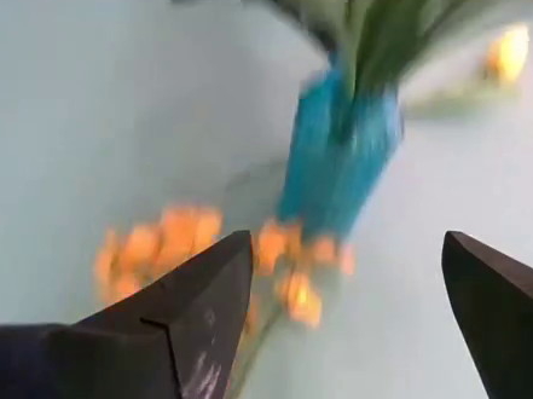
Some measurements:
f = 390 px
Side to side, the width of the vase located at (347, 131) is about 52 millimeters.
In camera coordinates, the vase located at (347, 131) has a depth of 191 millimeters.
